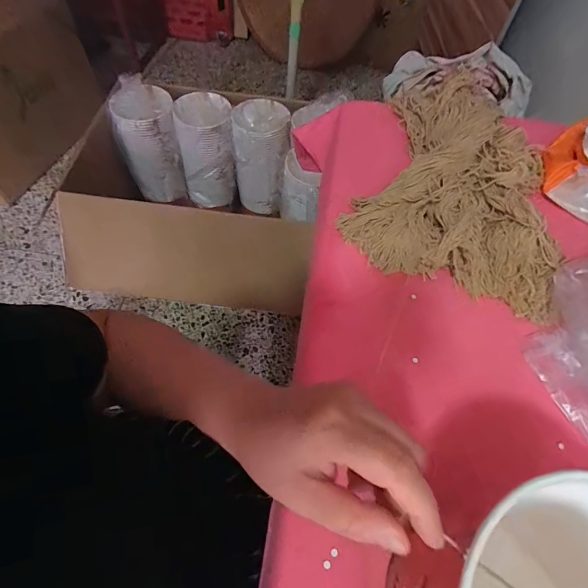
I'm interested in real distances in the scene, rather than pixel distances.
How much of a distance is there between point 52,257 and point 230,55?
1.545 m

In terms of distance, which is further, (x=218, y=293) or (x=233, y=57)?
(x=233, y=57)

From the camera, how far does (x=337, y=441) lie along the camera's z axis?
179 mm

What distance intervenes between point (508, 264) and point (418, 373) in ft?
0.547

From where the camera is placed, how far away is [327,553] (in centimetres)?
28.4

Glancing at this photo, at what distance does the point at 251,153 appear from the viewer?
3.569ft

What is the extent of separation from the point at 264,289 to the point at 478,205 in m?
0.477

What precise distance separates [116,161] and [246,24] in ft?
4.832

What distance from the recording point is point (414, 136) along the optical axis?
531mm

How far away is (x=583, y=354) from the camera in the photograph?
1.137 ft

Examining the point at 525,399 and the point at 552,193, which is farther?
the point at 552,193

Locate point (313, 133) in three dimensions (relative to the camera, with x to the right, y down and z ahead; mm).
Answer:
(33, -266, 618)

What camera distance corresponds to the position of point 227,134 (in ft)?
3.424

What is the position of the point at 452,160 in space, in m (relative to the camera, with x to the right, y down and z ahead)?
(0.190, -0.161, 0.448)

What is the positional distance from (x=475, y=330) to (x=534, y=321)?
0.068m

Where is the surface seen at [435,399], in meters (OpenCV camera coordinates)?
(0.135, 0.101, 0.354)

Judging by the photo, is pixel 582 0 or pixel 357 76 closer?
pixel 582 0

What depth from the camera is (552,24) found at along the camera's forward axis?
112.3cm

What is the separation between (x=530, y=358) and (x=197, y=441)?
0.398m

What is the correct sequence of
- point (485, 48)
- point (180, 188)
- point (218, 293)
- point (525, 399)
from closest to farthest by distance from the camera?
point (525, 399) → point (218, 293) → point (485, 48) → point (180, 188)

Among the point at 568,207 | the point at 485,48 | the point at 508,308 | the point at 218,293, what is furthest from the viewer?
the point at 485,48

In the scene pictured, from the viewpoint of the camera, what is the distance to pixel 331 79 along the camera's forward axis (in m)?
2.129

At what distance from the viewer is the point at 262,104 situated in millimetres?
1091
